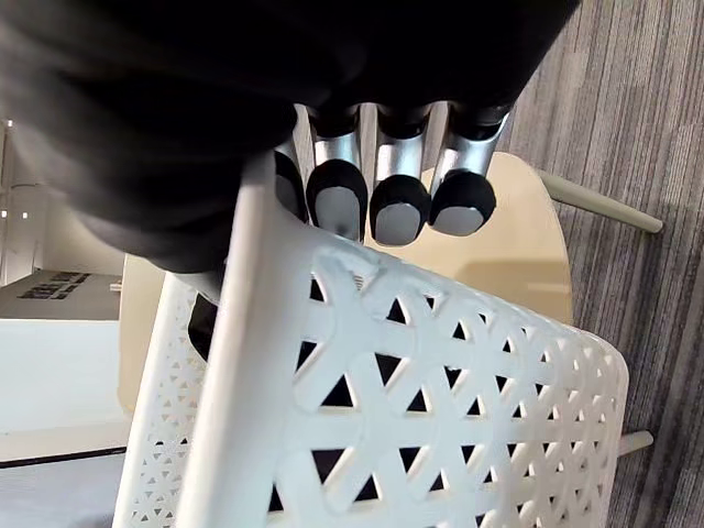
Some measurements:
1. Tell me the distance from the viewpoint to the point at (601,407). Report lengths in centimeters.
That's 16.2 centimeters.
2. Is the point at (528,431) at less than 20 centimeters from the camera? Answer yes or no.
yes
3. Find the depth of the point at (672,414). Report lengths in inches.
Looks like 20.9 inches.
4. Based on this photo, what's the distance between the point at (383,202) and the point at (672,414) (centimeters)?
Straight line: 71.8 centimeters.
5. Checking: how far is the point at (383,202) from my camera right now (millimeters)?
101 millimeters or so.
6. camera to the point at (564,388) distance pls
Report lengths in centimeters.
Approximately 13.6 centimeters.
